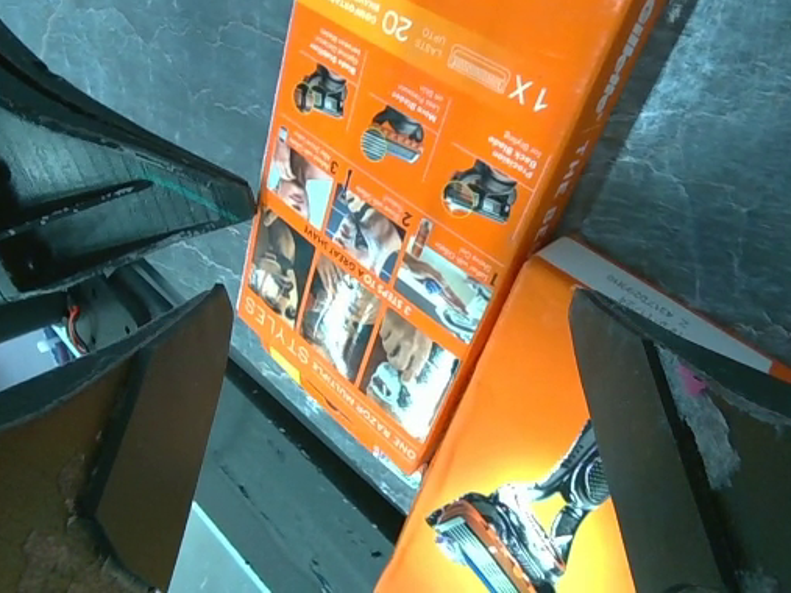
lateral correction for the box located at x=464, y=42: right
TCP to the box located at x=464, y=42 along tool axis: 54 millimetres
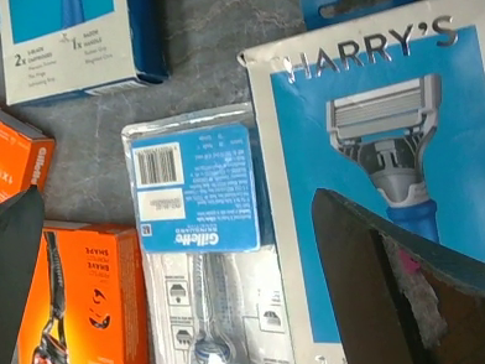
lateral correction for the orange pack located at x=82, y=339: left
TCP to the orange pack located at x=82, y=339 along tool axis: 23 millimetres
